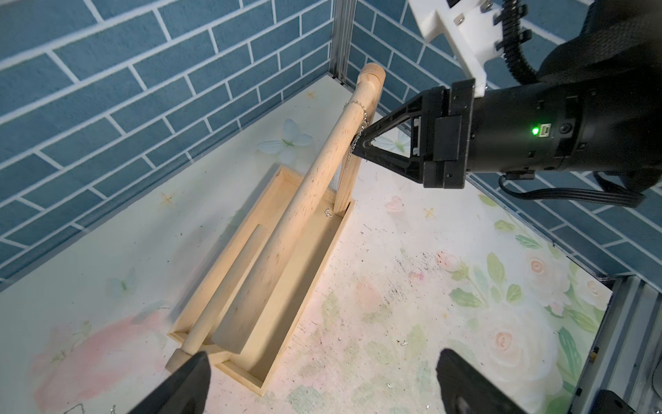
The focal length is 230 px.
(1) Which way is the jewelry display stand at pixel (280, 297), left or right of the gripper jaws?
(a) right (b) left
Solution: (b)
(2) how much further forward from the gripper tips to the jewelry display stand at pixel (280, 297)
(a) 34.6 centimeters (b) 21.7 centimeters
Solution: (b)
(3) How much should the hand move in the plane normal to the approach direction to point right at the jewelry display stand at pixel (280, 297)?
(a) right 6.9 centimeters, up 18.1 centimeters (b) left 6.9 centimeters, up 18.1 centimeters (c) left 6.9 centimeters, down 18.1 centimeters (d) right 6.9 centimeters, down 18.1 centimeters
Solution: (c)
